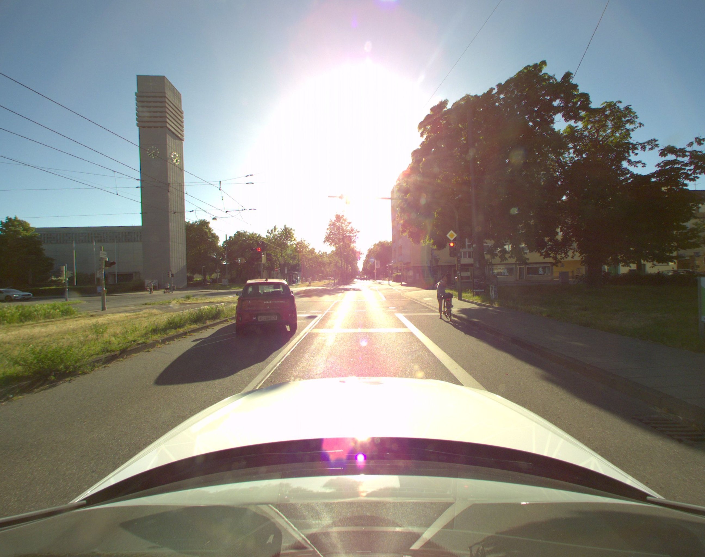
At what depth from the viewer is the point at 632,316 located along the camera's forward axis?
744cm

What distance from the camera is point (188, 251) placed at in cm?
6384

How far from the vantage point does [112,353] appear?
4.91 meters

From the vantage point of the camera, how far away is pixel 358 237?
54390 millimetres

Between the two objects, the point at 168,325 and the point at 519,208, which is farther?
the point at 519,208

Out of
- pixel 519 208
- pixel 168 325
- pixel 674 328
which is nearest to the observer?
pixel 674 328

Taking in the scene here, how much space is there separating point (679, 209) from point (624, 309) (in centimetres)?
6065

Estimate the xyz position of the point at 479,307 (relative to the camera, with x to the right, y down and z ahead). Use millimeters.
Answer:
(4960, 1236, 10697)

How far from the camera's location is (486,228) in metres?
21.3

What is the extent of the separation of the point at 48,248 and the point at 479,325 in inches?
3716

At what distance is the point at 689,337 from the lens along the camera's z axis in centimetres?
489

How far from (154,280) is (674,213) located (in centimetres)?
8832

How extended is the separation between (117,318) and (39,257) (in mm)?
72954

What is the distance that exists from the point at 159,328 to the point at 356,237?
48229 millimetres

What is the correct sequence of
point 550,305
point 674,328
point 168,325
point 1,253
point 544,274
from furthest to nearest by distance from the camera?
point 1,253, point 544,274, point 550,305, point 168,325, point 674,328

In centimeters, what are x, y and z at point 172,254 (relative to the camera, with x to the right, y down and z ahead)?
(-3547, -426, 5066)

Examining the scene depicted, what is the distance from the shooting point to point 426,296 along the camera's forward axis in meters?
17.5

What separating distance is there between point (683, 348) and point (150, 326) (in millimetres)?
12468

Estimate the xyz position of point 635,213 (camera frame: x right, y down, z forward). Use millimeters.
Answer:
(15277, -3435, 14481)

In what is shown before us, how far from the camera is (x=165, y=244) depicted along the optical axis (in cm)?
4953

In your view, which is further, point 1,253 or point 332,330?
point 1,253

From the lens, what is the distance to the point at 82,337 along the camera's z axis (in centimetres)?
652

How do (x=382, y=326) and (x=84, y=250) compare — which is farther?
(x=84, y=250)
